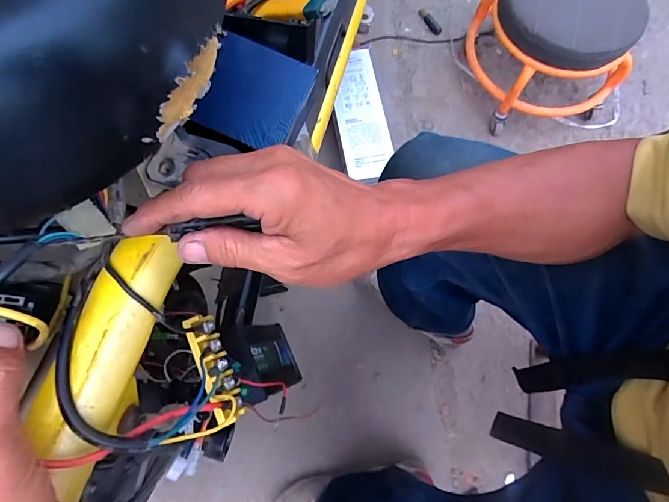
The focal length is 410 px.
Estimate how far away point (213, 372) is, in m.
0.313
